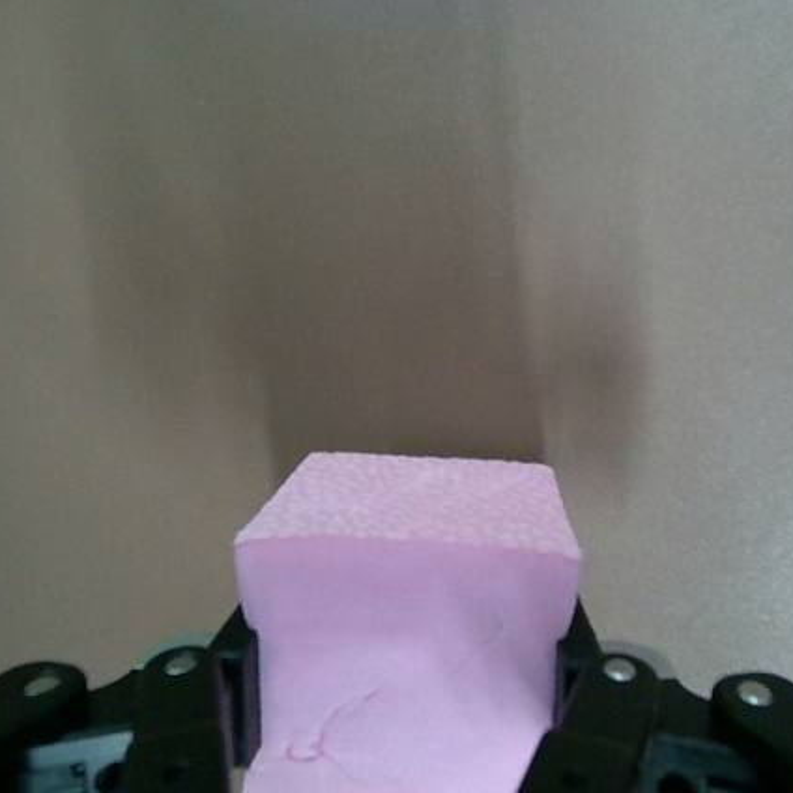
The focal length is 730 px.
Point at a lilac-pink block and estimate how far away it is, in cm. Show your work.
Pixel: (410, 582)
Endpoints: (249, 622), (567, 622)
Size in pixels = 567 − 249 = 318 px
Actual size ≈ 5.4 cm
Distance from the camera = focal length × actual size ÷ size in pixels = 730 × 5.4 ÷ 318 = 12.4 cm
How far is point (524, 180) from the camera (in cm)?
17.6
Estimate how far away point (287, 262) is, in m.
0.190
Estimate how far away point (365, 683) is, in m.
0.123
